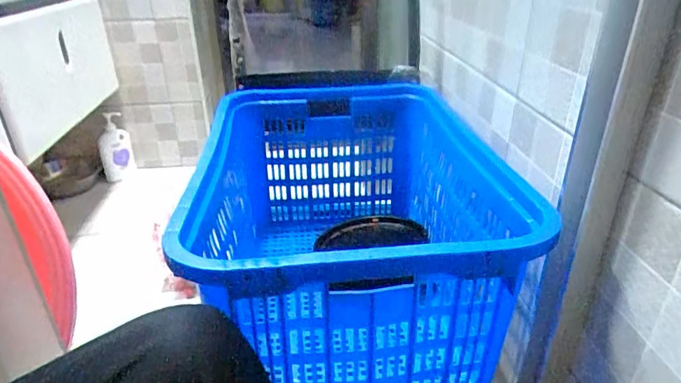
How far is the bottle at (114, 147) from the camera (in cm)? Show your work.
Opposite edges: (107, 112), (121, 180)
Actual span ≈ 25.0 cm
Span in the image = √((121 - 107)² + (180 - 112)²) = 69 px
Focal length ≈ 460 px
Distance from the camera = focal length × actual span / span in the image = 460 × 25.0 / 69 = 166.7 cm
